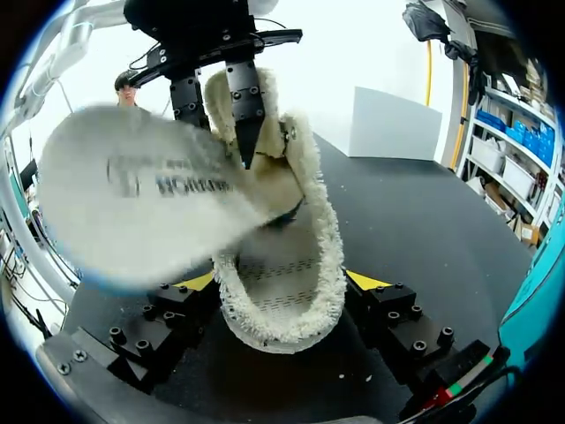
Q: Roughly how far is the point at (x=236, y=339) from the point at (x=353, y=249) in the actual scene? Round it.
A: About 12 cm.
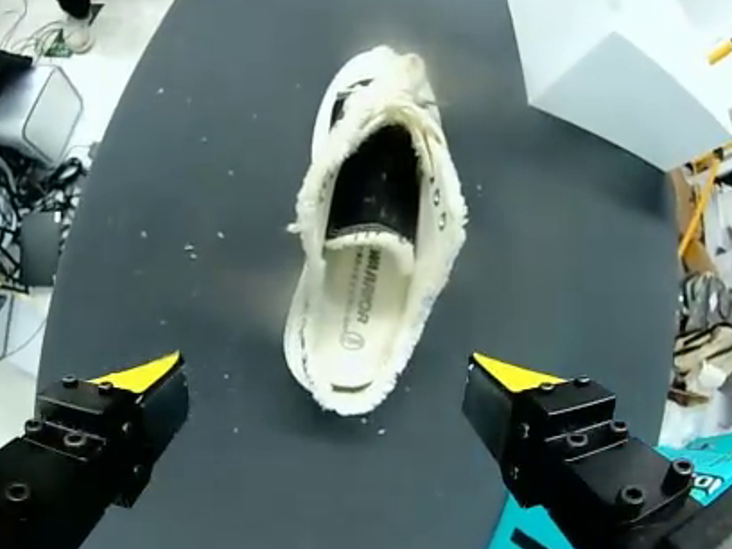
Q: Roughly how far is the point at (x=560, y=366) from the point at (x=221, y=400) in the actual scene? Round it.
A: About 30 cm.
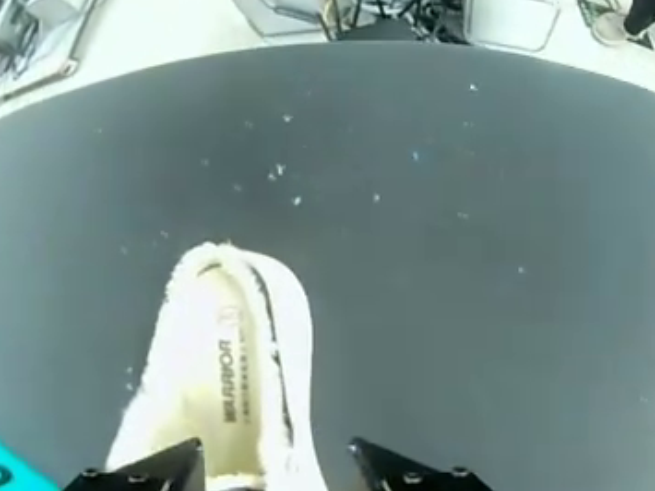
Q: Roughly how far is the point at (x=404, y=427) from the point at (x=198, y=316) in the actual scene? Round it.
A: About 14 cm.
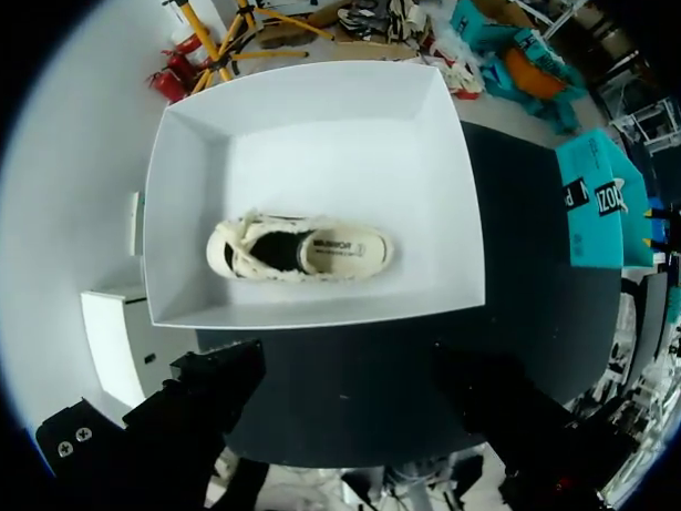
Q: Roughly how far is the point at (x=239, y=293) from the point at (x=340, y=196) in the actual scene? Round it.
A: About 21 cm.
